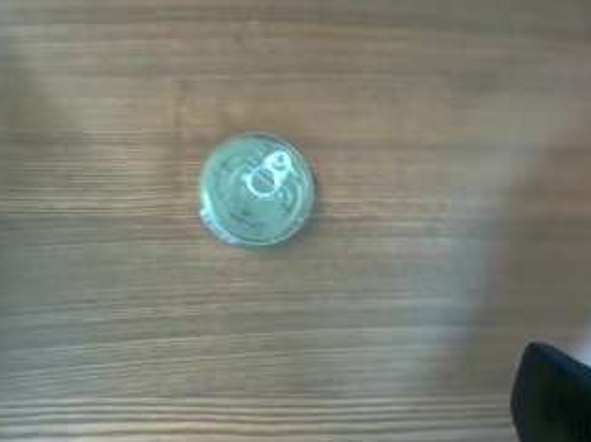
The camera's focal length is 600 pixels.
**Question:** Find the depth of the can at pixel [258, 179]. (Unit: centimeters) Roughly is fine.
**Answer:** around 40 centimeters

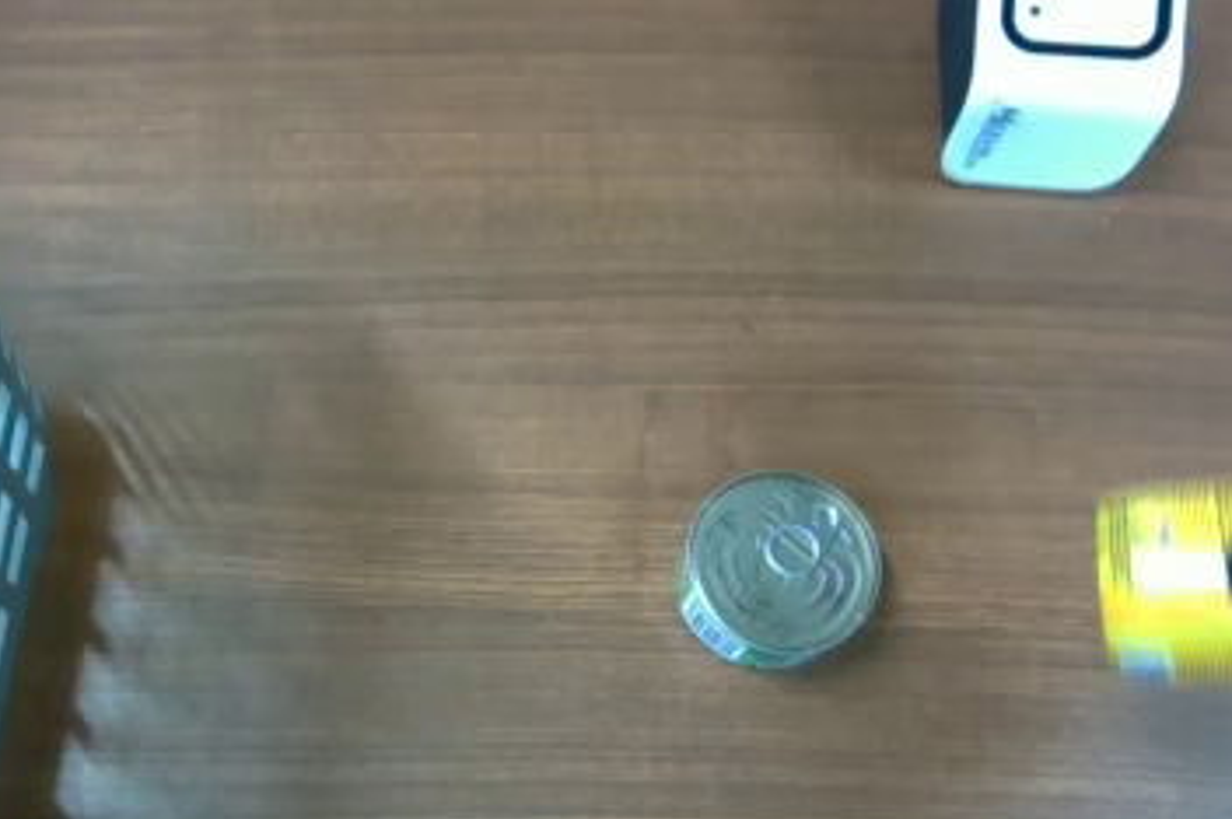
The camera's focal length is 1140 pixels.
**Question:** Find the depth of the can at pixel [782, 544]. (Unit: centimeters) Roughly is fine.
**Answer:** around 44 centimeters

